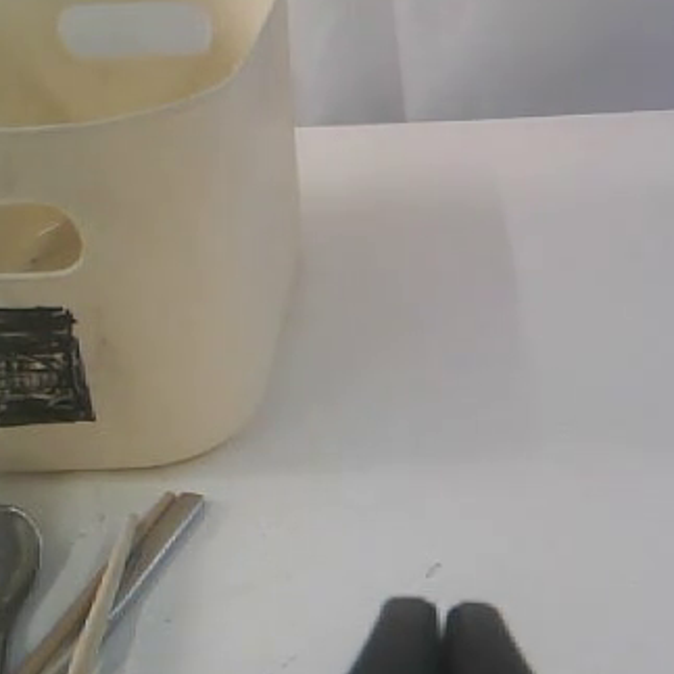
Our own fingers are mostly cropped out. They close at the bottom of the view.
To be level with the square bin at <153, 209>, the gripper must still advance 22 centimeters.
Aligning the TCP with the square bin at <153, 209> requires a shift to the left.
